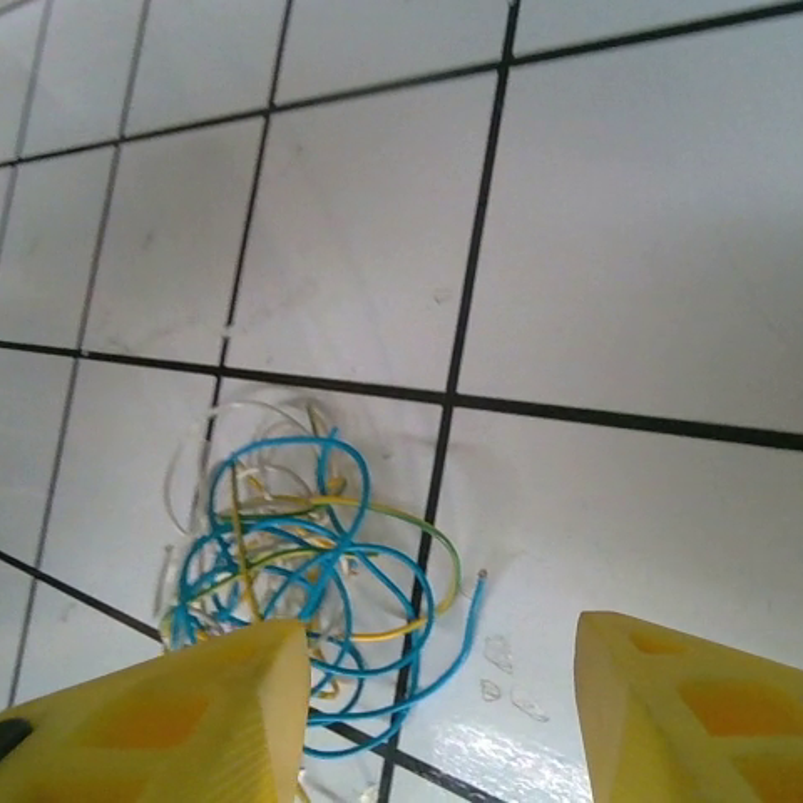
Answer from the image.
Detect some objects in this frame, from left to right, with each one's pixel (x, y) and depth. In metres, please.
1. yellow-green wire: [250, 567], 0.201 m
2. tangled blue wire: [301, 556], 0.199 m

